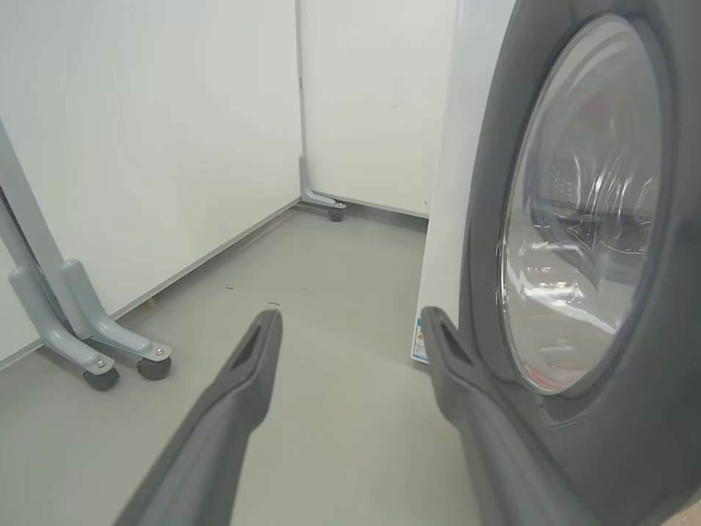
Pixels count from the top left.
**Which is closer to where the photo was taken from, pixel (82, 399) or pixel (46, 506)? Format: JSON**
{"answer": "pixel (46, 506)"}

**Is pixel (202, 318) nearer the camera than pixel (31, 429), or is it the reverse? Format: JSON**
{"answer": "pixel (31, 429)"}

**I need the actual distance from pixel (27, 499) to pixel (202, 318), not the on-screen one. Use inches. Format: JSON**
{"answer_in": 17.2}

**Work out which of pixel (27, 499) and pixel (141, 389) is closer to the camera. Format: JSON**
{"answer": "pixel (27, 499)"}

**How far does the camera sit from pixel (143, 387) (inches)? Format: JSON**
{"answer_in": 25.2}

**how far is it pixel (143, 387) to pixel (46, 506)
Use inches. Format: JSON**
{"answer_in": 8.7}

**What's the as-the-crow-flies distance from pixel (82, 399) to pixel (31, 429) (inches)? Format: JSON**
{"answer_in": 3.2}

